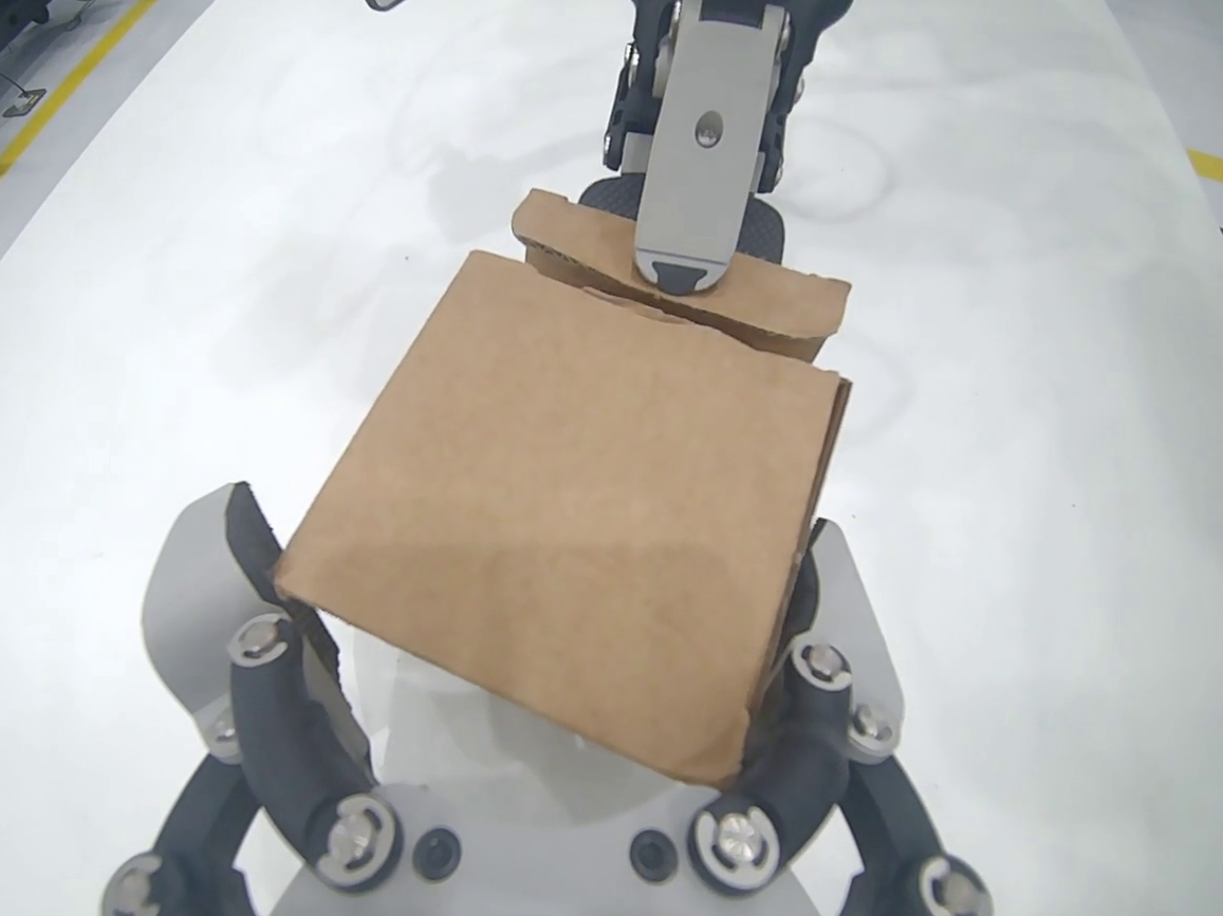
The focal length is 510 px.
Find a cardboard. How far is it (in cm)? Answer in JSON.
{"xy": [570, 503], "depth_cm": 9.0}
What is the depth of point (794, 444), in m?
0.096
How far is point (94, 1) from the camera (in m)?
1.577
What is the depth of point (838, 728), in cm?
7.4
